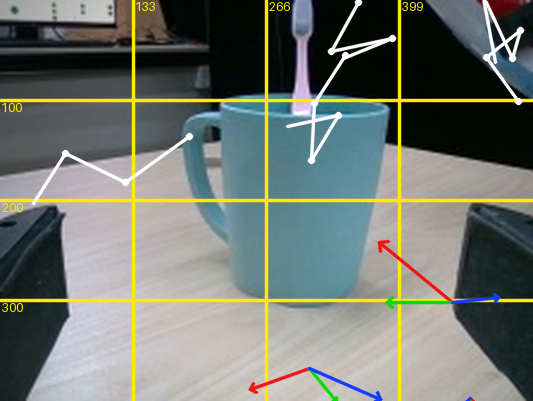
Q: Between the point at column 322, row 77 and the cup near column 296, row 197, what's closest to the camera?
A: cup near column 296, row 197
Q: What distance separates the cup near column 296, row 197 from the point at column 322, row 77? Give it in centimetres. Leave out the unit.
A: 148.2
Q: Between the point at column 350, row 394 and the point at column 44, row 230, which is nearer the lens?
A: point at column 44, row 230
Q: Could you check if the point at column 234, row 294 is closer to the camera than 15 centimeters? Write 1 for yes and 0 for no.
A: 0
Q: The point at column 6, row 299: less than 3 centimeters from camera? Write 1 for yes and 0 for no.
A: 0
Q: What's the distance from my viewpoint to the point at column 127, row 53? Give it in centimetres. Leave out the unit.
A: 122.2
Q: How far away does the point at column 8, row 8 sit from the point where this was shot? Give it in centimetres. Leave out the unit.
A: 154.8
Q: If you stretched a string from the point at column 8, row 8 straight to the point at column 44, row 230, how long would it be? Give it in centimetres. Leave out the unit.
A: 176.2
